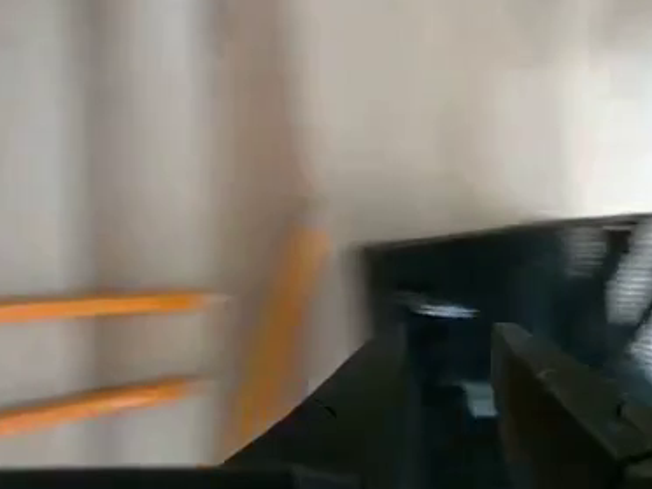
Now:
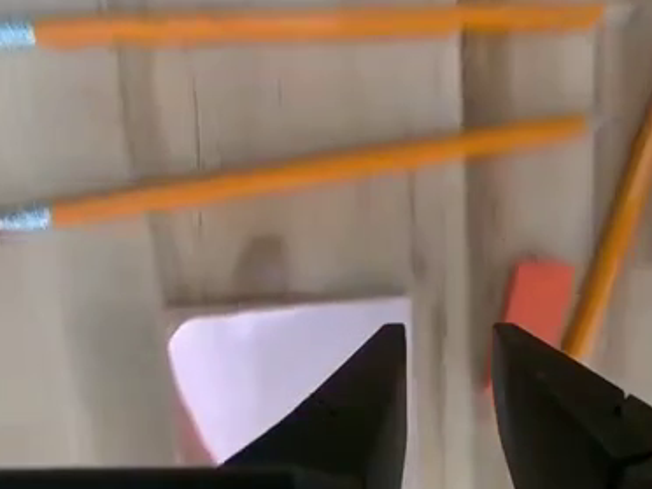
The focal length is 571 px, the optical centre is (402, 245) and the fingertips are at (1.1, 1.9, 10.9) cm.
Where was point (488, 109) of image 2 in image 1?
[110, 375]
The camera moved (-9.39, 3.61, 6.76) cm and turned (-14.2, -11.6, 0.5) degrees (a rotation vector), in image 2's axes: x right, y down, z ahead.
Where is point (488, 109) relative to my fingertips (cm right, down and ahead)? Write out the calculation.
Same point in image 1: (110, 375)
Lens distortion: small
With the camera's turn undone = (110, 375) rotated by (14.2, 11.6, -0.5) degrees = (250, 228)
Parallax in x = 250 − 488 = -238 px
Pixels from centre = 250 − 402 = -152 px
Depth = (focal length × move right − pixels from centre × move ahead) / parallax = (571 × (-9.39) − (-152) × 6.76) / (-238) = (-5361.69 − (-1027.52)) / (-238) = -4334.17 / (-238) = 18.2 cm
Right of the camera = (x − centre x) × depth / focal length = (488 − 402) × 18.2 / 571 = 2.7 cm
Down from the camera = (y − centre y) × depth / focal length = (109 − 245) × 18.2 / 571 = -4.3 cm
From the fingertips = (right, down, depth) − fingertips = (2.7, -4.3, 18.2) − (1.1, 1.9, 10.9) = (1.6, -6.2, 7.3) cm
If I closed now, would that point be between the fingertips? no
